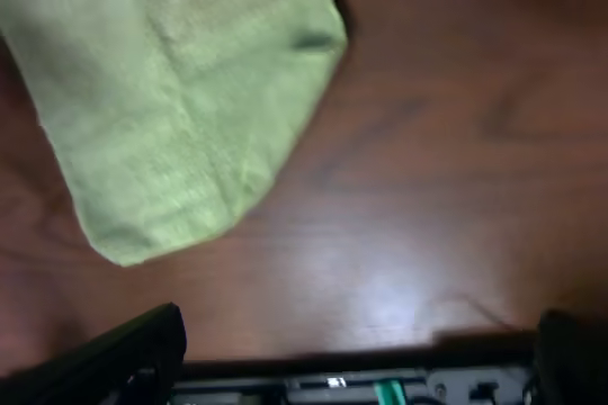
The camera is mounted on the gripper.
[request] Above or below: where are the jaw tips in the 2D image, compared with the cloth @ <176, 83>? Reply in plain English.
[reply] The jaw tips appear below the cloth @ <176, 83> in the 2D image.
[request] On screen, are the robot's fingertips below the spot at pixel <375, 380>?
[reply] No.
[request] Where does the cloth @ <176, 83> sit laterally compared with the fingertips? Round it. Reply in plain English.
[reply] Relative to the jaws, the side-to-side position of the cloth @ <176, 83> is 15 centimetres left.
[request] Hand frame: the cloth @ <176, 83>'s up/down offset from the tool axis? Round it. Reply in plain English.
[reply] The gripper-frame vertical offset from the gripper line to the cloth @ <176, 83> comes out to 3 centimetres up.
